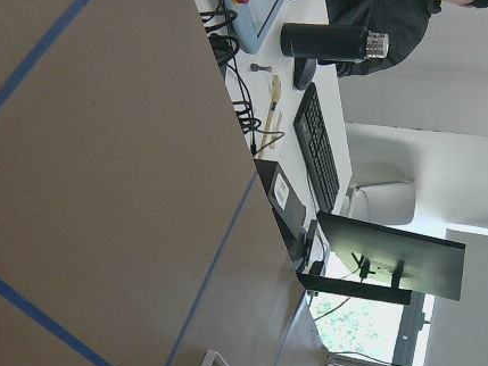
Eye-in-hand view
the black bottle at <327, 42> - width (centimeters): 7.0
the black bottle at <327, 42> long side (centimeters): 22.9
